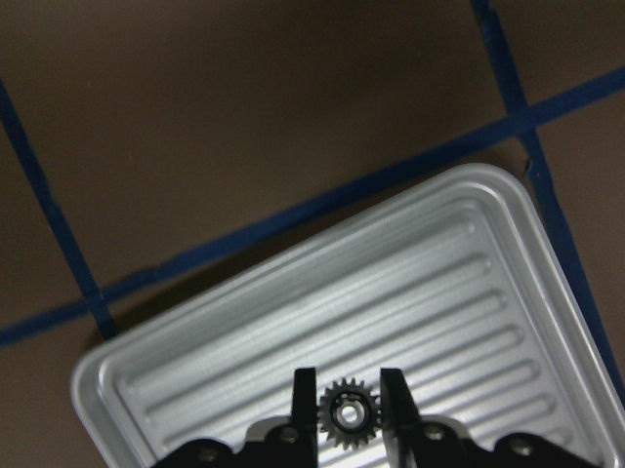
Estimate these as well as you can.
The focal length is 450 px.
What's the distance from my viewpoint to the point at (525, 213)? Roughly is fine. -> 22 centimetres, roughly.
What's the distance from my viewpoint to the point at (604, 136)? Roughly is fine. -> 21 centimetres, roughly.
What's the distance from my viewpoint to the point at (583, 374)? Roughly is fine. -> 23 centimetres, roughly.
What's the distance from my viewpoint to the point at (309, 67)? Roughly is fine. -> 22 centimetres, roughly.
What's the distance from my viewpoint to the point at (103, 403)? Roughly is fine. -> 25 centimetres, roughly.
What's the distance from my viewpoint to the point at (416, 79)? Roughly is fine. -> 22 centimetres, roughly.
